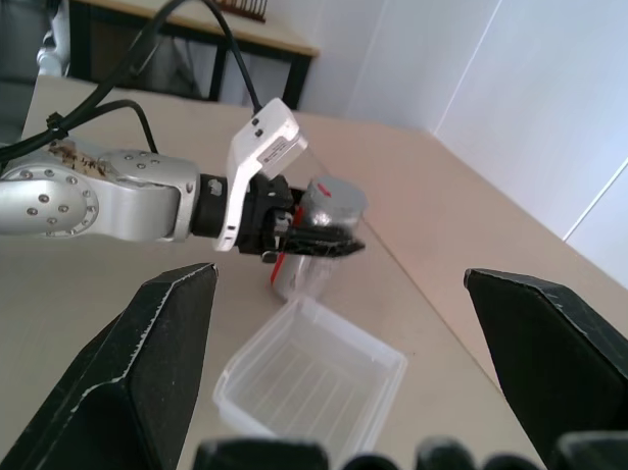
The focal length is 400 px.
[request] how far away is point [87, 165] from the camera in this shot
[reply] In camera coordinates, point [87, 165] has a depth of 24.7 centimeters.
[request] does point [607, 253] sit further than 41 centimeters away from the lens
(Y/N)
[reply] Y.
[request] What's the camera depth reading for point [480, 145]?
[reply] Judging by eye, point [480, 145] is 89.4 centimeters from the camera.
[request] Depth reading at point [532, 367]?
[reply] The camera sees point [532, 367] at a depth of 7.7 centimeters.
